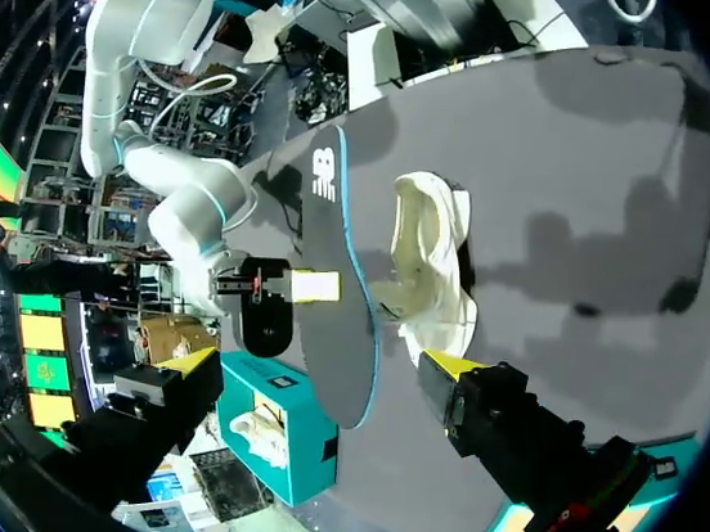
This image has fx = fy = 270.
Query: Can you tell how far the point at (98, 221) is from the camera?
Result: 1385mm.
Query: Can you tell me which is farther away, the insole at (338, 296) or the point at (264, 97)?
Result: The point at (264, 97).
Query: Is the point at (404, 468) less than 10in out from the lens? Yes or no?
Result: No.
